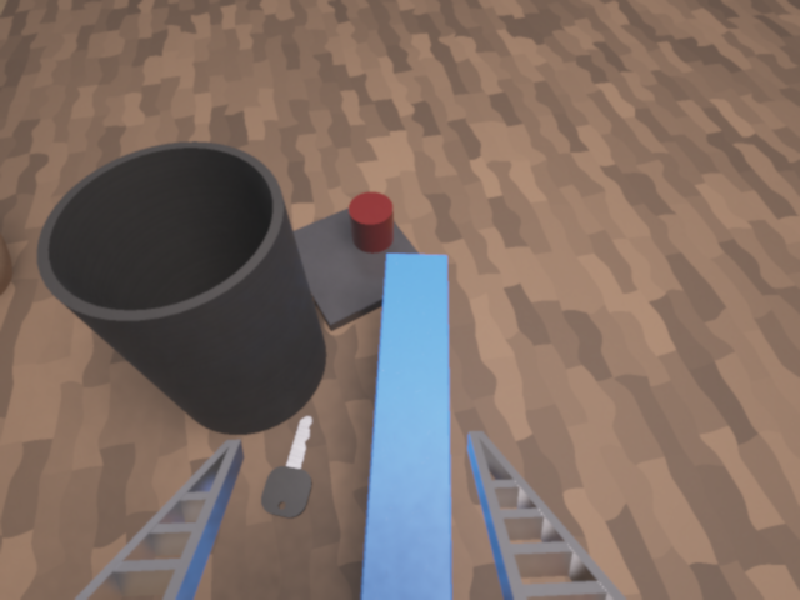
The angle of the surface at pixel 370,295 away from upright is 89°.
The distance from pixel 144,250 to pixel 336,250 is 0.131 meters.
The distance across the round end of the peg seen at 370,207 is 0.031 meters.
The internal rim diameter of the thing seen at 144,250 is 0.089 meters.
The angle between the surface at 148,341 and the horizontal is 90°.
